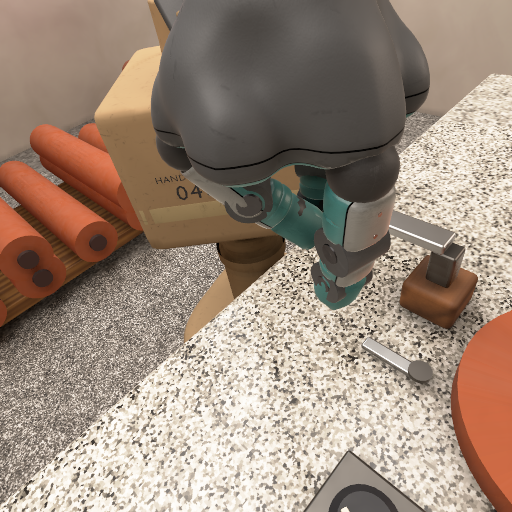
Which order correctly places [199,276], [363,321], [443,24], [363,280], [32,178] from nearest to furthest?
[363,280]
[363,321]
[199,276]
[32,178]
[443,24]

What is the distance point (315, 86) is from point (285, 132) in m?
0.02

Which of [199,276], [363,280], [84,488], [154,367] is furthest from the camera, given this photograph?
[199,276]

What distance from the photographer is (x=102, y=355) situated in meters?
1.42

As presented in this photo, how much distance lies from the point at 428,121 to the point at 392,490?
2379mm

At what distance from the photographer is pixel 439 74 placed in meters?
2.20

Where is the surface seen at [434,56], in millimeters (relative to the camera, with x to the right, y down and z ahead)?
(1000, -1117, 2161)

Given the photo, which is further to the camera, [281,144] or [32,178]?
[32,178]

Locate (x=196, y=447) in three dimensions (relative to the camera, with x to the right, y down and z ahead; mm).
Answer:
(-66, 212, 427)

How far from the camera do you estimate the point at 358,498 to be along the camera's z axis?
342 millimetres

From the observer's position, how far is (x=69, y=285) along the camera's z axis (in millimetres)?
1724

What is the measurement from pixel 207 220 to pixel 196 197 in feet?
0.17

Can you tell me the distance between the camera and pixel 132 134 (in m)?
0.59

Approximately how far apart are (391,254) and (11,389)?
141.4 cm

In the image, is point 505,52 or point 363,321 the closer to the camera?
point 363,321

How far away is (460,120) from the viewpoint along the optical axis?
0.85 m

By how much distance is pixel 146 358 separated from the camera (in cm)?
138.5

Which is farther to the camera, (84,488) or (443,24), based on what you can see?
(443,24)

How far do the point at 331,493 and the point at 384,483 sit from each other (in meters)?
0.05

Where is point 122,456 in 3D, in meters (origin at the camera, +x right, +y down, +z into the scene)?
(-0.149, 0.224, 0.432)

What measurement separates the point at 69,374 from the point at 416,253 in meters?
1.28

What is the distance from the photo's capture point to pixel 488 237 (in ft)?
1.93

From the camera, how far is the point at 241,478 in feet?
1.31
